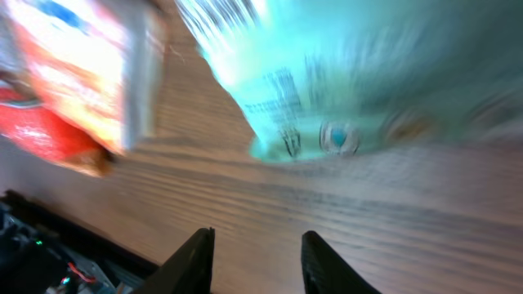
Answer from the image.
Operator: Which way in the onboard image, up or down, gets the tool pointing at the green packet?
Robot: up
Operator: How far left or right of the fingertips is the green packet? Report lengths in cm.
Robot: right 3.2
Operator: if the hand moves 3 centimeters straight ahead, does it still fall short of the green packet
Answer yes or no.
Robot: no
